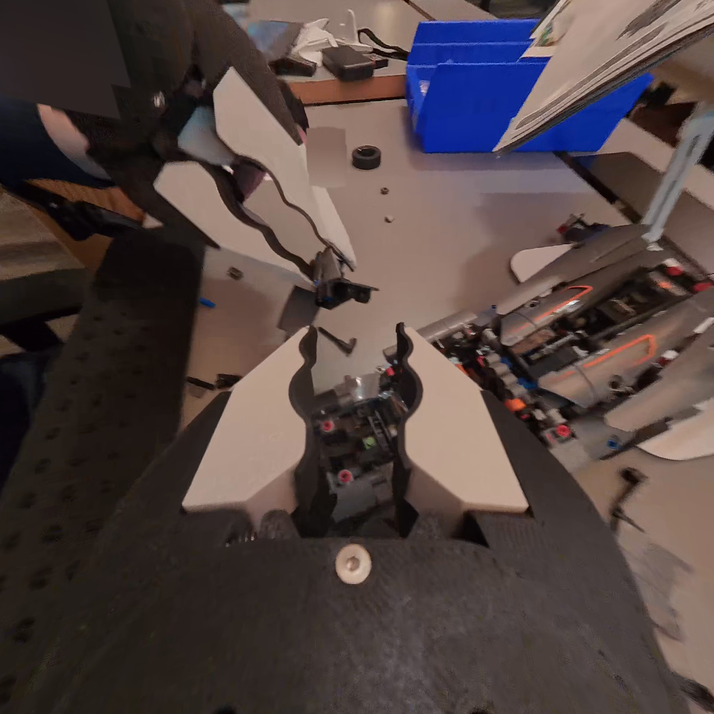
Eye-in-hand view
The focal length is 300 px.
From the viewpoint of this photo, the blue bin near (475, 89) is 383 mm away.
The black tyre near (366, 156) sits 440 mm from the camera.
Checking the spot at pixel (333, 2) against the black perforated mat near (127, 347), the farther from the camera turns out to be the spot at pixel (333, 2).
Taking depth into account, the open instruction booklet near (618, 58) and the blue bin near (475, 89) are 285 mm apart.
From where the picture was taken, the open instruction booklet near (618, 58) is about 162 mm away.
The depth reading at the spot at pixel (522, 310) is 197 mm.
